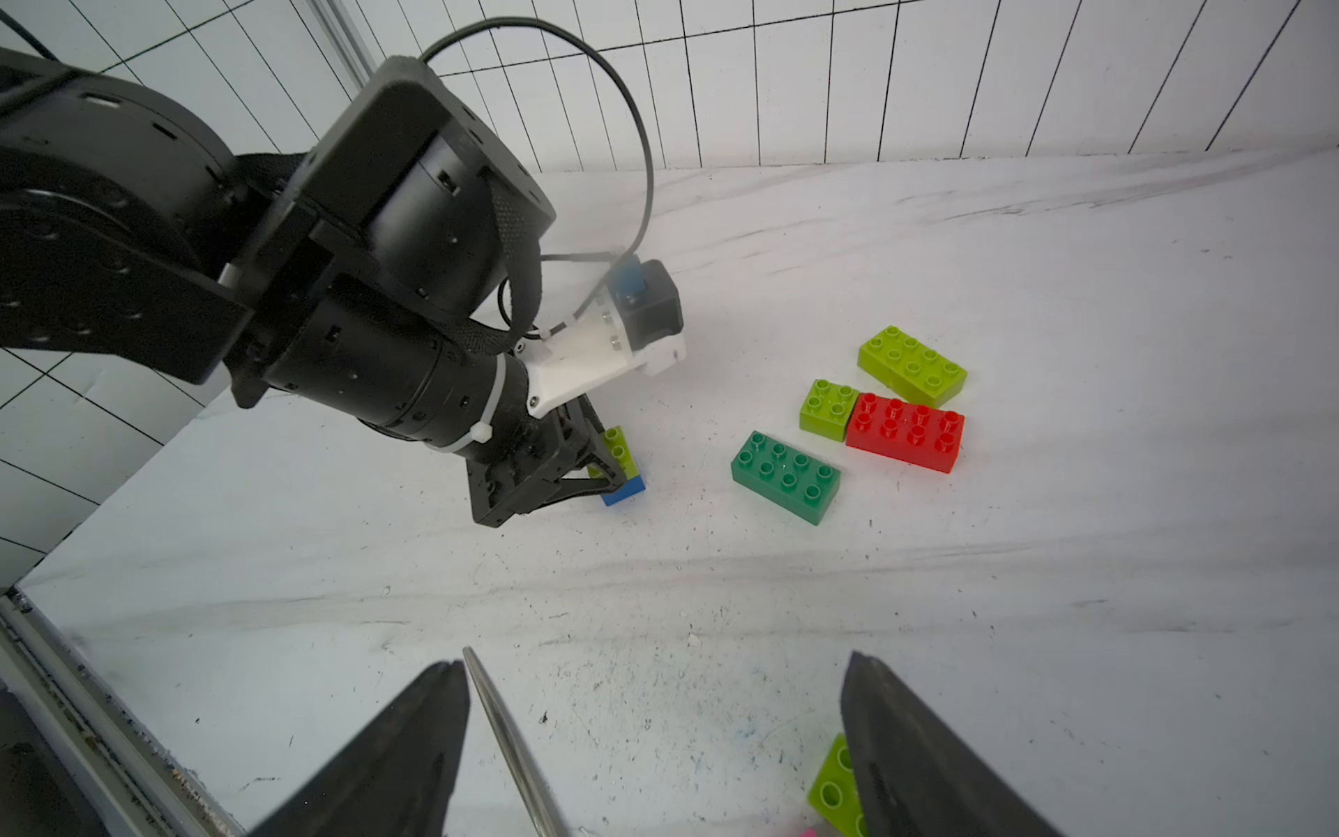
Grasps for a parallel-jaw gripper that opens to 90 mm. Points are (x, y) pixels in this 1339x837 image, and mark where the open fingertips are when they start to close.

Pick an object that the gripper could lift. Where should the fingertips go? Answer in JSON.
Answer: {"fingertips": [[842, 382], [864, 468]]}

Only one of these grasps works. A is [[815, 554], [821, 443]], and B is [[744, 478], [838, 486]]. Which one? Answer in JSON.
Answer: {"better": "A", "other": "finger_hits_object"}

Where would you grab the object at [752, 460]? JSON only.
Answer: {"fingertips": [[764, 512], [803, 448]]}

